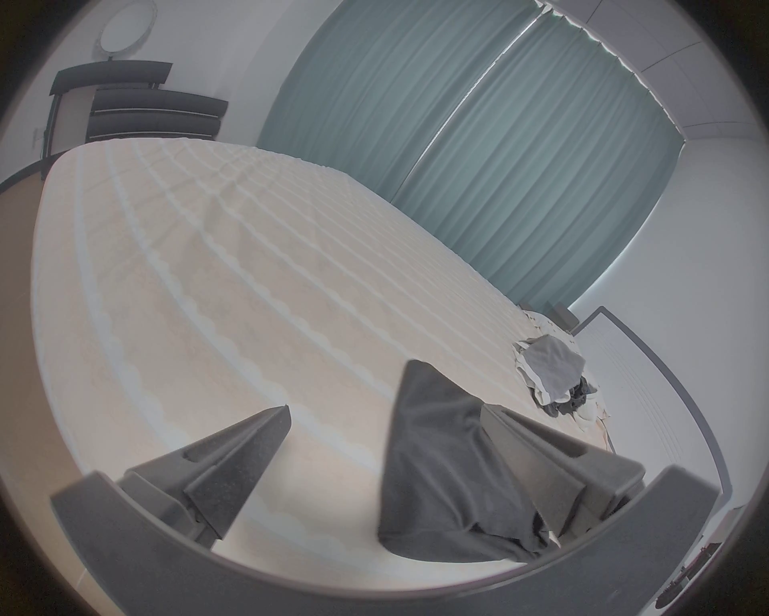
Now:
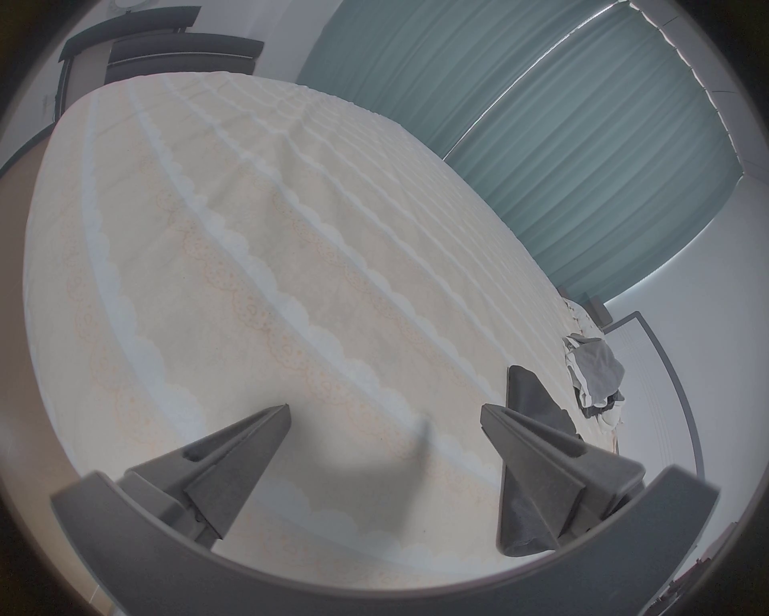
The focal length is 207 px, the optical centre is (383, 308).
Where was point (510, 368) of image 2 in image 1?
[406, 363]
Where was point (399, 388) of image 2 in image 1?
[255, 359]
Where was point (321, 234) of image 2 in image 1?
[222, 261]
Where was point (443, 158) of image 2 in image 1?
[392, 194]
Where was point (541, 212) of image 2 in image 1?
[489, 235]
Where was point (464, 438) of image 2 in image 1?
[322, 411]
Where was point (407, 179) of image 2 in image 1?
[328, 219]
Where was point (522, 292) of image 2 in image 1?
[452, 304]
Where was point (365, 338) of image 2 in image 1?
[235, 324]
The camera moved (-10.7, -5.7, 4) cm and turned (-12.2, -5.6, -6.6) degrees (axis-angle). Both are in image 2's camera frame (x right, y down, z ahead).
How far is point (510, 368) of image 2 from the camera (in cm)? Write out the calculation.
Same point in image 1: (406, 363)
Lens distortion: too large to triangulate
Depth by eye ≈ 23.1 cm
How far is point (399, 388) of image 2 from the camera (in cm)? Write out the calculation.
Same point in image 1: (255, 359)
Lens distortion: too large to triangulate
Depth by eye ≈ 13.4 cm
